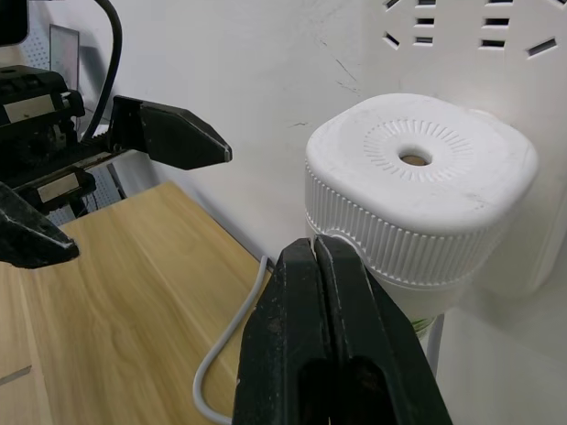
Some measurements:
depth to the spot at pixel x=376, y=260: 91 millimeters.
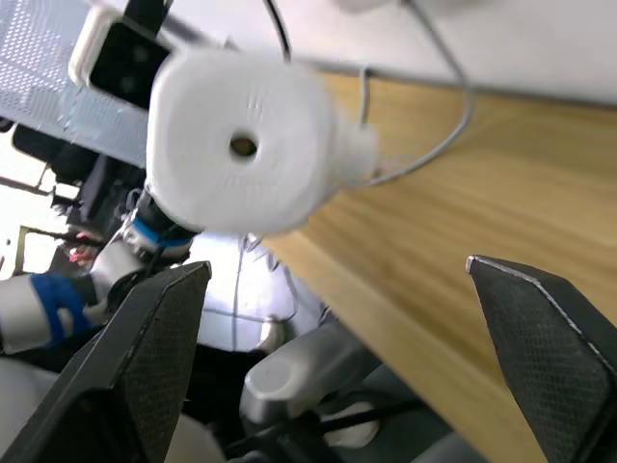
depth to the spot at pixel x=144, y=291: 76 millimeters.
